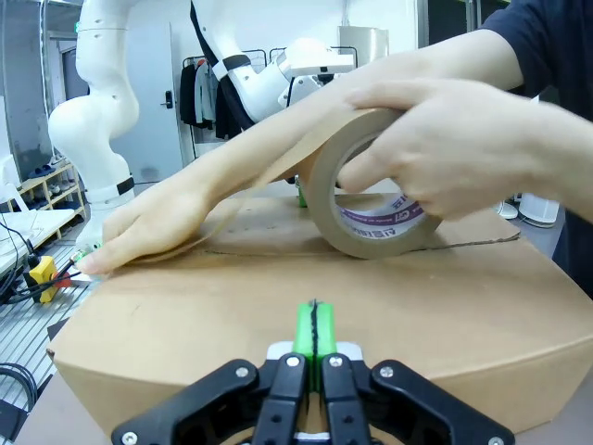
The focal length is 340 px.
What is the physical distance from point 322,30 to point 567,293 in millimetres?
4061

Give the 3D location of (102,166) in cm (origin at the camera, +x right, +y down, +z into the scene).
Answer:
(-39.3, -13.1, 57.7)

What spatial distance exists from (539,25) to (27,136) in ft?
12.060

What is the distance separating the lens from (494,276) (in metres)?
0.200

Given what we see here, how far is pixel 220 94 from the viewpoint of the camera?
3480 millimetres

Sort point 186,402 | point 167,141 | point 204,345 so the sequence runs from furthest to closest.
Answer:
point 167,141 → point 204,345 → point 186,402

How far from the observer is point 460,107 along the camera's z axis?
167mm

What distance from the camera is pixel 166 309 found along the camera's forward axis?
0.187 m

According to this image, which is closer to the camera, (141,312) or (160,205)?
(141,312)

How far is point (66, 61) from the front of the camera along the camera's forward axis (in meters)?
3.465

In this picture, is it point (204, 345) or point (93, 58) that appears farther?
point (93, 58)

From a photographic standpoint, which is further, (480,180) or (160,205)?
(160,205)

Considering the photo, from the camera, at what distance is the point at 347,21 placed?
3.392 metres

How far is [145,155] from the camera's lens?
3.650 meters

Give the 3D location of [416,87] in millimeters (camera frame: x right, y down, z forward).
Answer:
(74, -90, 185)

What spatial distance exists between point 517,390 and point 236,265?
8.04 inches

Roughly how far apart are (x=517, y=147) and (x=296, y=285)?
0.159m

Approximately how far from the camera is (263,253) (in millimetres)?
251

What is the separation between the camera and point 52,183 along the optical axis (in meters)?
2.784

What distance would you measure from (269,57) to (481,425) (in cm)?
403.2

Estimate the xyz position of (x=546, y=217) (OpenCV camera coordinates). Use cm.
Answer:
(219.8, -12.5, 234.4)

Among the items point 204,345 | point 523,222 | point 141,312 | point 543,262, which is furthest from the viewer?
point 523,222

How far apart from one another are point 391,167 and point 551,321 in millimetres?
140
